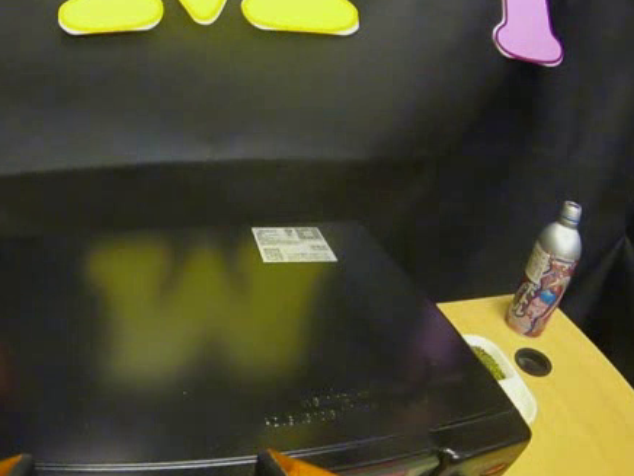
Which object, the white food tray at column 512, row 380 or the silver bottle at column 547, row 270, has more distance to the camera? Reply in plain English. Answer: Of the white food tray at column 512, row 380 and the silver bottle at column 547, row 270, the one with the larger depth is the silver bottle.
How far off is point column 290, row 283 from whoever took this picture? Reply in plain English. Answer: From where the picture was taken, point column 290, row 283 is about 9.1 in away.
Am I right that point column 269, row 200 is closer to the camera than the black electric oven at column 160, row 347, or not? Yes or no? Answer: No
